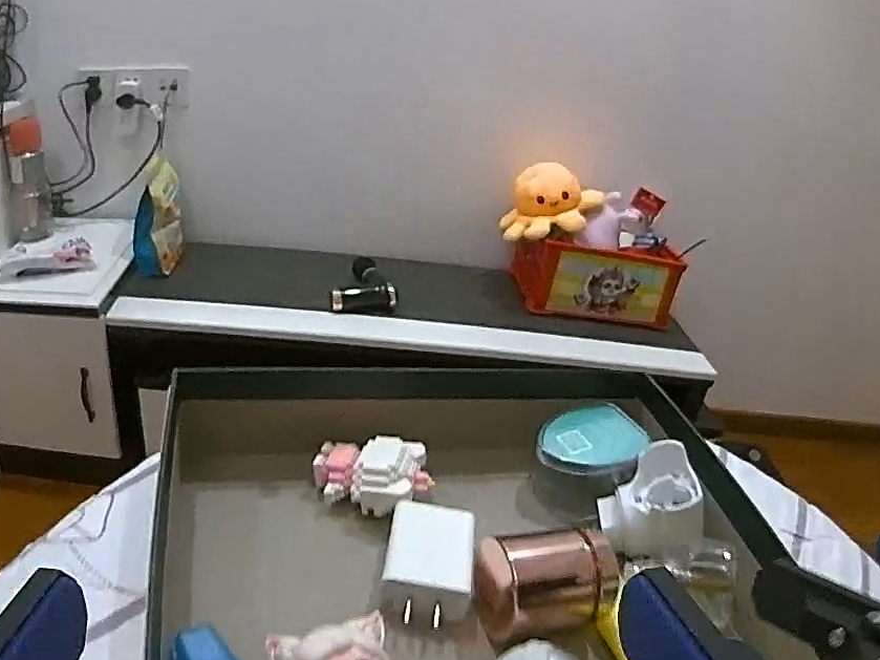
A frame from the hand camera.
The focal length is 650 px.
The white plug-in charger at (428, 551) has a width of 4 centimetres.
For the white plug-in charger at (428, 551) versus the box at (562, 276), the deeper object is the box.
